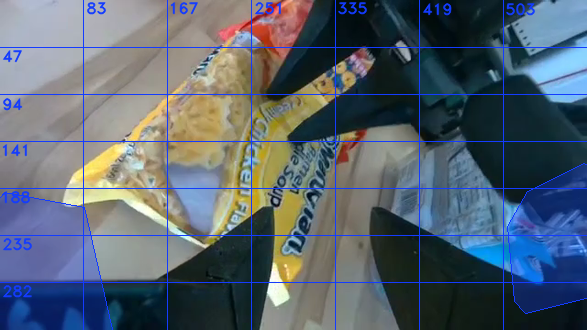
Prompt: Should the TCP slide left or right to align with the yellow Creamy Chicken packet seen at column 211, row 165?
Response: left

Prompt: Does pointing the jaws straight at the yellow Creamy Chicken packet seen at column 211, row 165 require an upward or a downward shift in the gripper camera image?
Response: up

